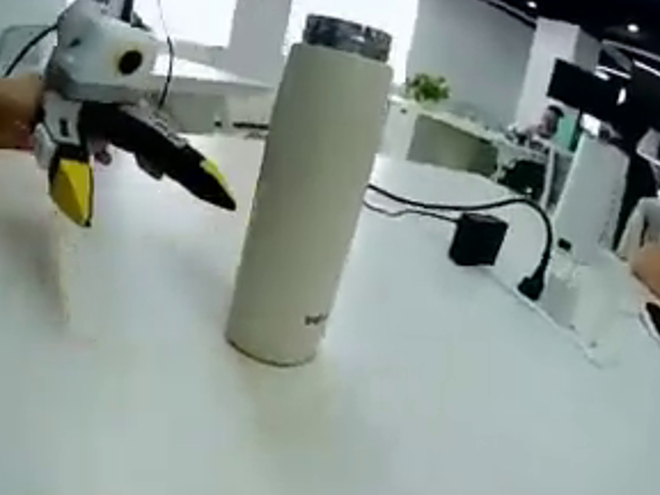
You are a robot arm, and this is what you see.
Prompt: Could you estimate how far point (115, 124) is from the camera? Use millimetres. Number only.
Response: 362

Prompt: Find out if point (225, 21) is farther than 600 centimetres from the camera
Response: Nope

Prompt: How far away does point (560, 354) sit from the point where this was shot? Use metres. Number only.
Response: 0.439

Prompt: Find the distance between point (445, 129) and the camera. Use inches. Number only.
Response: 158.0

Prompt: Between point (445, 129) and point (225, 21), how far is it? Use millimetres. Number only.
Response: 2292

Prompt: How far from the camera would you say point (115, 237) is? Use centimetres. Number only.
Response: 40.5

